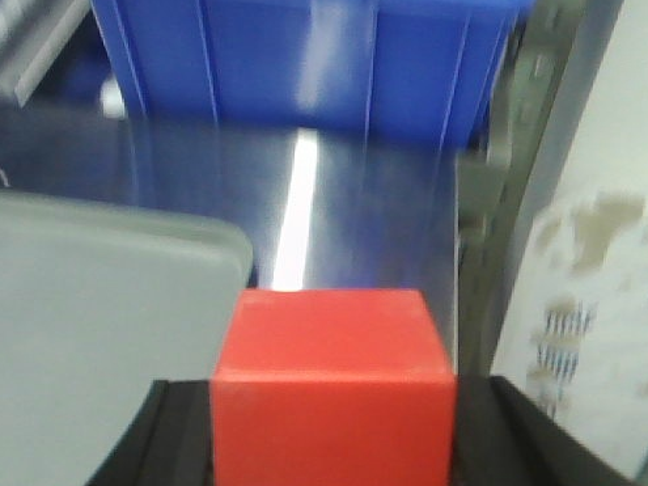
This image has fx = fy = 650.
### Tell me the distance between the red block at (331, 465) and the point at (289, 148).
470mm.

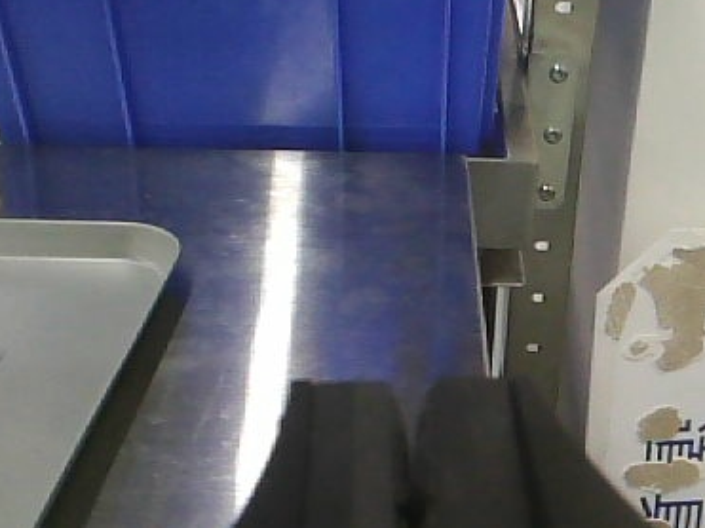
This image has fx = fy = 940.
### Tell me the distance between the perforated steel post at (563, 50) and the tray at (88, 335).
428mm.

